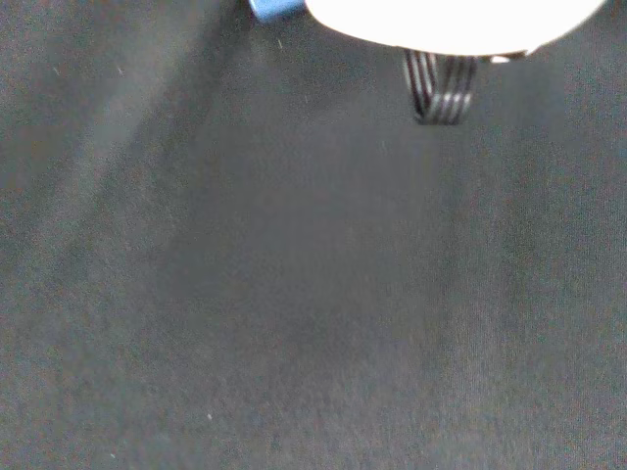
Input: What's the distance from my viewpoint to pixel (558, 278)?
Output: 21.4 centimetres.
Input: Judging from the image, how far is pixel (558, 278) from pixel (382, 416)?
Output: About 7.9 centimetres.
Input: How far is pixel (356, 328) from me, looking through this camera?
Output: About 21.7 centimetres.
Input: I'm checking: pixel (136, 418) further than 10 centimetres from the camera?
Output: Yes
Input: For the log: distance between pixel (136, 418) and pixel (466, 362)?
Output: I'd say 12.1 centimetres.
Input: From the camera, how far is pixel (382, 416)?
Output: It's 21.4 centimetres away.
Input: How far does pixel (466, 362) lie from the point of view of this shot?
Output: Somewhere near 21.3 centimetres.
